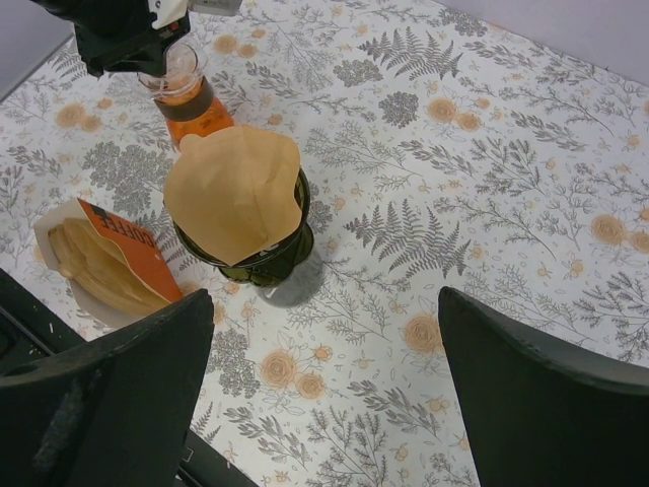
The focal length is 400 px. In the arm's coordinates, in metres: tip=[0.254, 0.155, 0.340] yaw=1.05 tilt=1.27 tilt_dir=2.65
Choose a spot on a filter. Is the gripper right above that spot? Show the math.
Filter: at (234, 189)
Where the gripper would land: (352, 376)
Offset right in the picture ≈ -0.087 m
Offset up in the picture ≈ 0.133 m
Picture right, in the arm's axes = (cos(yaw), sin(yaw)) = (cos(1.05), sin(1.05)) = (0.498, 0.867)
Picture up, in the arm's axes = (-sin(yaw), cos(yaw)) = (-0.867, 0.498)
Move = offset right × picture right + offset up × picture up = -0.087 × (0.498, 0.867) + 0.133 × (-0.867, 0.498) = (-0.159, -0.009) m
Goal = tip + move = (0.254, 0.155) + (-0.159, -0.009) = (0.095, 0.146) m
Length of the move = √((-0.159)² + (-0.009)²) = 0.159 m
Lined up (within 0.02 m)? 0.159 ≥ 0.02, so no
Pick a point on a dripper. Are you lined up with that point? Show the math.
Dripper: at (276, 254)
Where the gripper would land: (352, 376)
Offset right in the picture ≈ -0.045 m
Offset up in the picture ≈ 0.066 m
Picture right, in the arm's axes = (cos(yaw), sin(yaw)) = (cos(1.05), sin(1.05)) = (0.498, 0.867)
Picture up, in the arm's axes = (-sin(yaw), cos(yaw)) = (-0.867, 0.498)
Move = offset right × picture right + offset up × picture up = -0.045 × (0.498, 0.867) + 0.066 × (-0.867, 0.498) = (-0.080, -0.006) m
Goal = tip + move = (0.254, 0.155) + (-0.080, -0.006) = (0.174, 0.149) m
Length of the move = √((-0.080)² + (-0.006)²) = 0.080 m
Lined up (within 0.02 m)? 0.080 ≥ 0.02, so no
